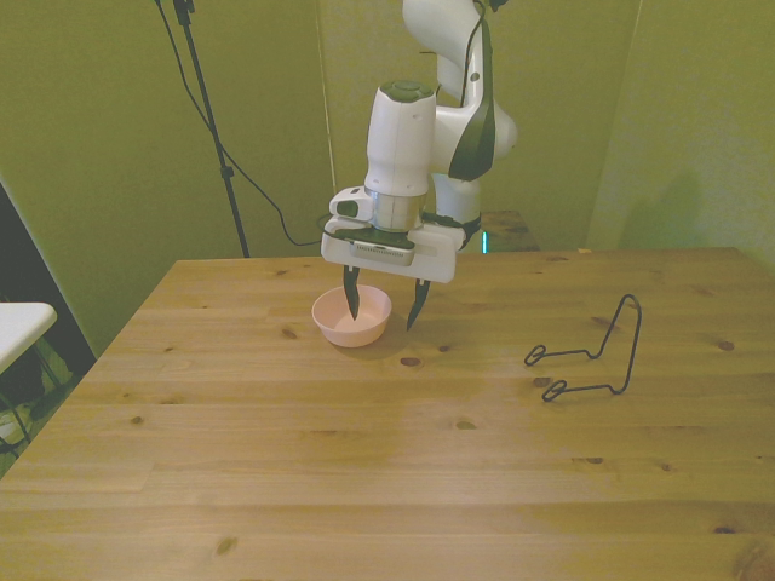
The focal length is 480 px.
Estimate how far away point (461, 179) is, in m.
0.694
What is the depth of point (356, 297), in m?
0.737
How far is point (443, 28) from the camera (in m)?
0.709
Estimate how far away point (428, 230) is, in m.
0.657
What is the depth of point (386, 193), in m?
0.616
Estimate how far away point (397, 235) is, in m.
0.656
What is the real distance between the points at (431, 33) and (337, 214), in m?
0.323
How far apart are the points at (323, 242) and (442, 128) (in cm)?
22.9
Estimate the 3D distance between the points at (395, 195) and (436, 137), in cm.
11.1
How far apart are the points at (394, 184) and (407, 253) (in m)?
0.107
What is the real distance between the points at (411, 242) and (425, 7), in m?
0.352
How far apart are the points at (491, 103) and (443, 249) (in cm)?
21.8
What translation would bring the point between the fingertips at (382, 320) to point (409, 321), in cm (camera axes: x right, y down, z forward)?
4.3, 0.0, -2.4
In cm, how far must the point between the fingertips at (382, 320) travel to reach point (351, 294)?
6.5
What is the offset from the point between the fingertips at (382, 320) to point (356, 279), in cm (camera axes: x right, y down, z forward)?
-3.8, -6.4, -3.7
